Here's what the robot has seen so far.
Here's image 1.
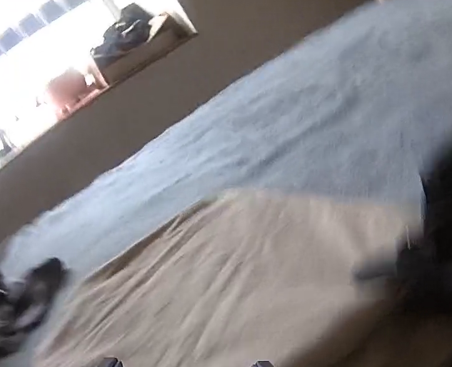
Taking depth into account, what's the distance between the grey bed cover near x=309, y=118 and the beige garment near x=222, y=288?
13.4 inches
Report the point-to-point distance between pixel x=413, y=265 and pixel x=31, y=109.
87.8 inches
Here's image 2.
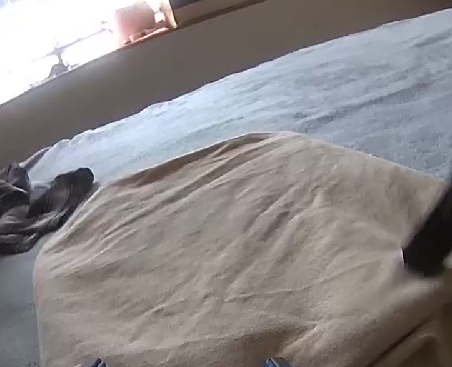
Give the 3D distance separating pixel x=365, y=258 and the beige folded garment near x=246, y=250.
2.4 inches
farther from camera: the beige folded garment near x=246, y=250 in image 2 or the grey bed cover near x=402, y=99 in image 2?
the grey bed cover
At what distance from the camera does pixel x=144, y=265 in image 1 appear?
13.1 inches
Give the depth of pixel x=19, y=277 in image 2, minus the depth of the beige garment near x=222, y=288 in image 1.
4.6 inches
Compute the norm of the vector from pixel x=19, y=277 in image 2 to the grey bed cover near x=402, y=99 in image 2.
16.7 inches
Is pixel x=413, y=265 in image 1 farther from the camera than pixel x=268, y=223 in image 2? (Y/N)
N
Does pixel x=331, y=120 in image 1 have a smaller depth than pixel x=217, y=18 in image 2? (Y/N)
Y
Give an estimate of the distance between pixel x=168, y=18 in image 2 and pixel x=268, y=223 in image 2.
65.7 inches
